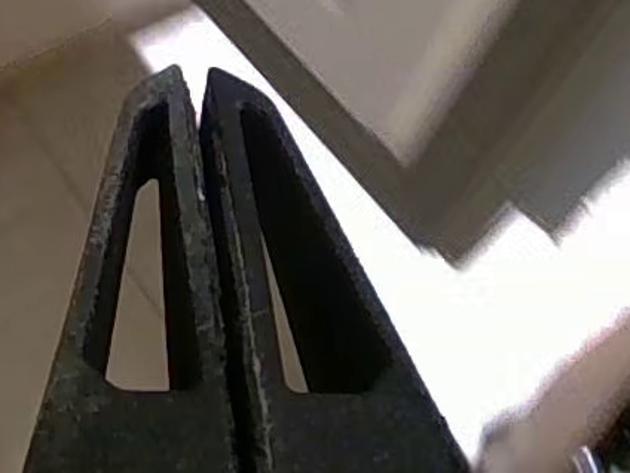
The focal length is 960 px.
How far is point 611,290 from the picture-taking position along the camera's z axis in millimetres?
1357

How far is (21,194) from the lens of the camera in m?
1.219

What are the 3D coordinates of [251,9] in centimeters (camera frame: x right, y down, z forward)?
(-2.6, -9.4, 39.4)

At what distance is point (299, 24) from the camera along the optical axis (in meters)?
0.377

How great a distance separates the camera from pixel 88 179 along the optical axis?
1.243m

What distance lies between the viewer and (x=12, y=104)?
1.259 meters

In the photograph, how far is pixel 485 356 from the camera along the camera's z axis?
1.263m

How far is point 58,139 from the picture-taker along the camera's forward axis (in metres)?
1.273

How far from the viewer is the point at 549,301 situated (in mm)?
1329

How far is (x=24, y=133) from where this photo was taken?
4.127 ft
